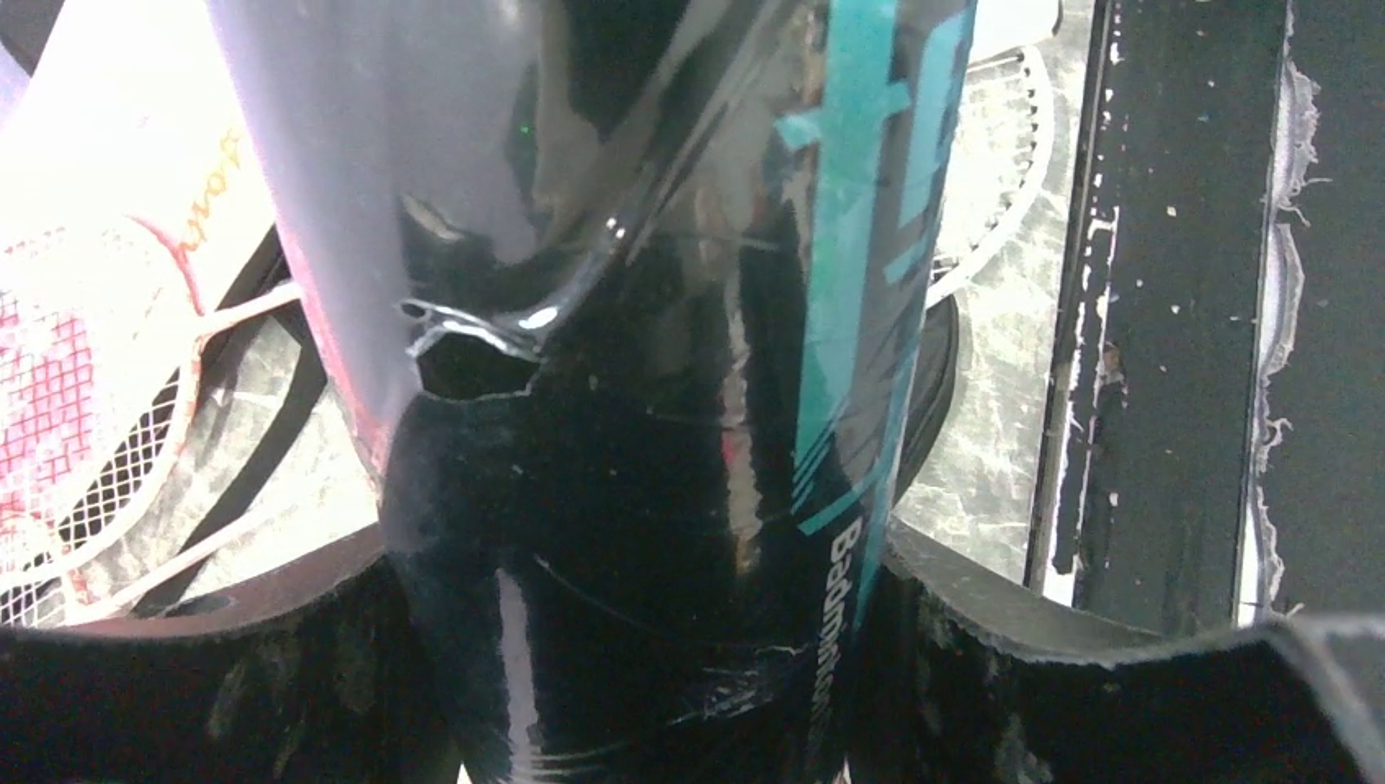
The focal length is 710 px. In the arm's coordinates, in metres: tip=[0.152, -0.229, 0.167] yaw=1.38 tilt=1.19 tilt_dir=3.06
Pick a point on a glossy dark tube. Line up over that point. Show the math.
Glossy dark tube: at (603, 187)
Going straight down, the gripper lands at: (661, 479)
Error right in the image ≈ 0.026 m (as if seen from straight overhead; perspective puts the point's pixel left of the landing spot)
Error up in the image ≈ 0.005 m
Image right, in the arm's axes = (cos(yaw), sin(yaw)) = (cos(1.38), sin(1.38)) = (0.190, 0.982)
Image up, in the arm's axes = (-sin(yaw), cos(yaw)) = (-0.982, 0.190)
Move = error right · image right + error up · image up = 0.026 · (0.190, 0.982) + 0.005 · (-0.982, 0.190) = (0.000, 0.026) m
Goal = tip + move = (0.152, -0.229) + (0.000, 0.026) = (0.152, -0.203) m
Distance to move = √(0.000² + 0.026²) = 0.026 m
Lined up before moving (within 0.02 m)? 0.026 ≥ 0.02, so no
